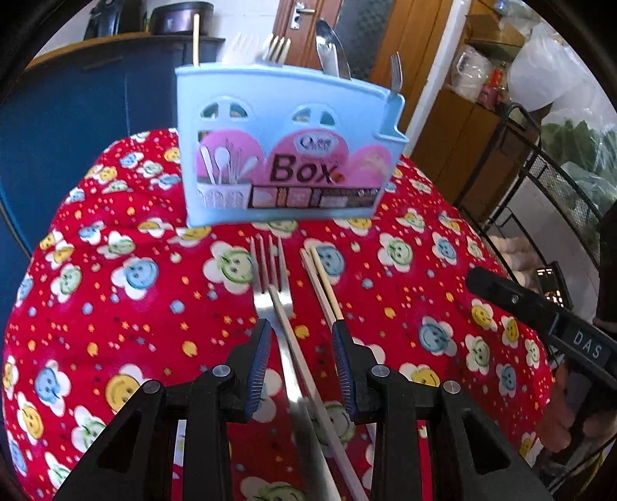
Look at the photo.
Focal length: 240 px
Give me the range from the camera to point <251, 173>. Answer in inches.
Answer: 6.4
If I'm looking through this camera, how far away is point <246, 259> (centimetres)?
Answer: 17.0
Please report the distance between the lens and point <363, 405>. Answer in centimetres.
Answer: 6.6
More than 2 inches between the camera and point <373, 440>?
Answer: yes
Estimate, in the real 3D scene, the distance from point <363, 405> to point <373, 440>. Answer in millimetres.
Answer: 79
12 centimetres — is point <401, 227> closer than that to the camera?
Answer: no
